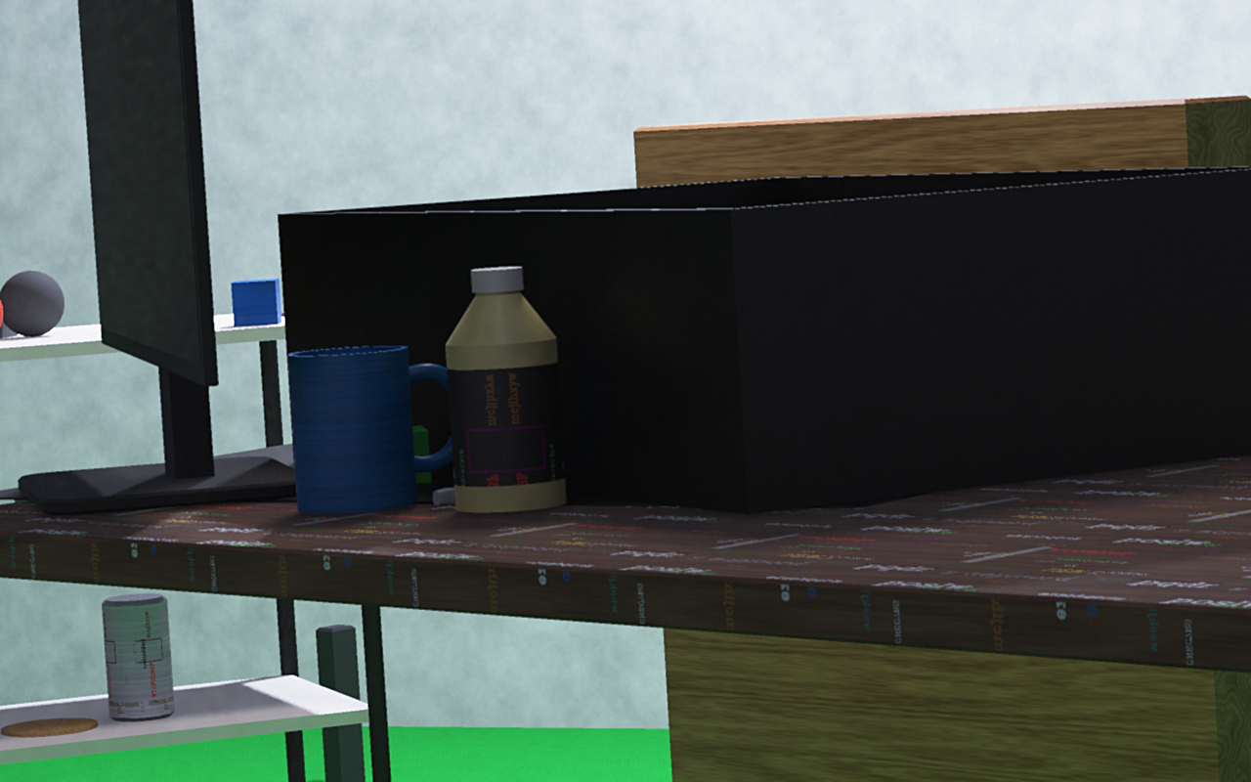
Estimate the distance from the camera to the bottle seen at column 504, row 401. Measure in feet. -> approx. 7.9 ft
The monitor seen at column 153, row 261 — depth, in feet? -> approx. 8.5 ft
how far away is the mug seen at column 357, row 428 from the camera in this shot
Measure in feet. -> approx. 8.1 ft
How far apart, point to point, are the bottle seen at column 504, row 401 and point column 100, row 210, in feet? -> approx. 1.9 ft
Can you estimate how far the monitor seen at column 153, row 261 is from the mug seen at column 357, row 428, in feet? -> approx. 0.7 ft
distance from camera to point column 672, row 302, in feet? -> approx. 7.8 ft
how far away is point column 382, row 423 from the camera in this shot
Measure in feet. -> approx. 8.1 ft
